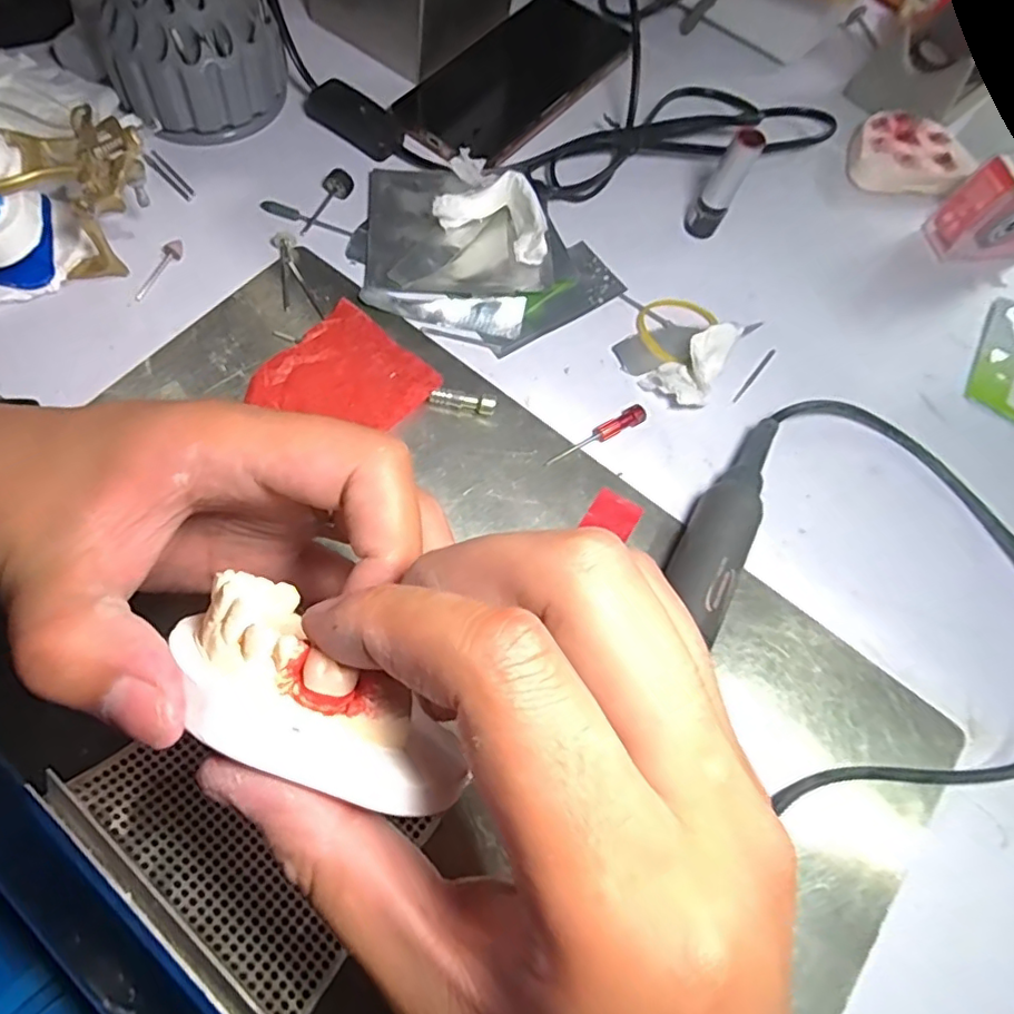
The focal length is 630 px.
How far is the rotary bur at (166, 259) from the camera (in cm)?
34.1
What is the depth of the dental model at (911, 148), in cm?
39.6
